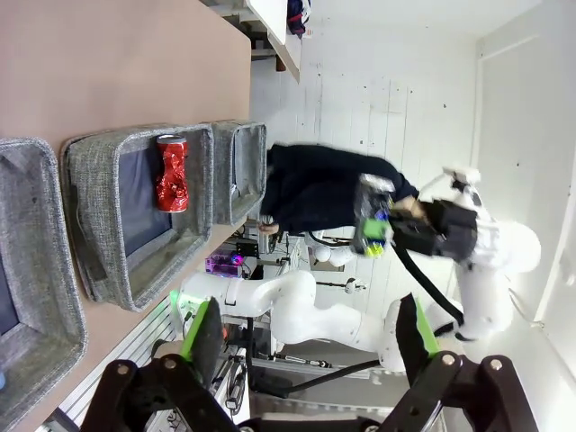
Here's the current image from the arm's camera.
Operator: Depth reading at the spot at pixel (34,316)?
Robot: The depth is 0.3 m.
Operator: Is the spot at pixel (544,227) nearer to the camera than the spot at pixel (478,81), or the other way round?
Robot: the spot at pixel (544,227)
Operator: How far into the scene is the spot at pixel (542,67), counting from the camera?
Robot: Looks like 1.7 m.
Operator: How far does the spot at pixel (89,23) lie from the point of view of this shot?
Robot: The depth is 0.3 m.
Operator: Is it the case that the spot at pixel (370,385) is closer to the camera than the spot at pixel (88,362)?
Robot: No.
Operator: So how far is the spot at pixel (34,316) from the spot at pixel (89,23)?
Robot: Best guess: 0.4 m.
